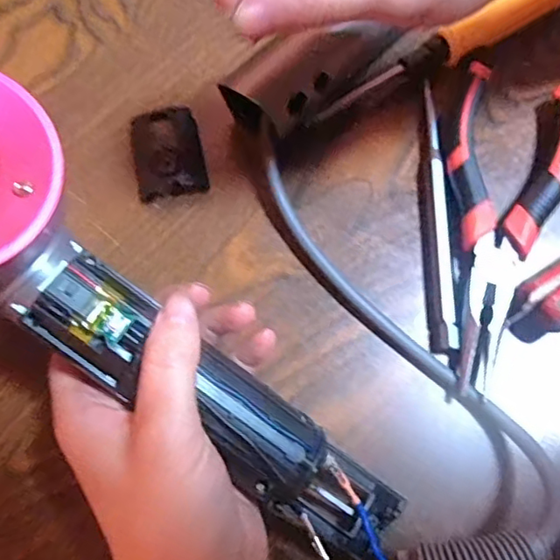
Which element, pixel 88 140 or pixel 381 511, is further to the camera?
pixel 88 140

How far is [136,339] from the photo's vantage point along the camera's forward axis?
0.666 ft

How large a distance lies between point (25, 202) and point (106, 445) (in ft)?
0.274

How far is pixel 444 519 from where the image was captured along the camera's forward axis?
0.783 feet

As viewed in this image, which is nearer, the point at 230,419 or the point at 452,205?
the point at 230,419

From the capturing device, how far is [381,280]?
269mm

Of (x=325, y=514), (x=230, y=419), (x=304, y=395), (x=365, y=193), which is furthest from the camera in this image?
(x=365, y=193)

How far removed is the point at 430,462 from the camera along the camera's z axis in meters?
0.245

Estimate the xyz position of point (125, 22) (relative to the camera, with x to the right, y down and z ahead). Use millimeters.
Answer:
(-83, -139, 314)

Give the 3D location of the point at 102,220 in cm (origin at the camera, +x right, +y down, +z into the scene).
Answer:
(-8.5, -2.9, 28.0)

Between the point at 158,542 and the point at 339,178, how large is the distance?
0.598 feet

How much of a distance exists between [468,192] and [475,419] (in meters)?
0.101

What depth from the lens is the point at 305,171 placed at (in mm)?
287

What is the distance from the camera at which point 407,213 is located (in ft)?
0.920

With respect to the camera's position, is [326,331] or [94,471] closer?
[94,471]

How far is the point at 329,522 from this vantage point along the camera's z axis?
22.1cm

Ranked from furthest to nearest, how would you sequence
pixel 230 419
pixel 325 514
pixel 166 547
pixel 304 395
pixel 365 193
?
1. pixel 365 193
2. pixel 304 395
3. pixel 325 514
4. pixel 230 419
5. pixel 166 547

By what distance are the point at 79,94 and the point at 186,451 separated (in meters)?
0.202

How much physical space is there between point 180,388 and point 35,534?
0.108 m

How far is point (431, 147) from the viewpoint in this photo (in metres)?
0.283

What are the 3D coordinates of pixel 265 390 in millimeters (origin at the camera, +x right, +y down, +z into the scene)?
(-5, 41, 217)

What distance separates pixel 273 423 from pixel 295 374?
0.165 feet

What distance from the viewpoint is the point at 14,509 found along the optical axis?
238mm
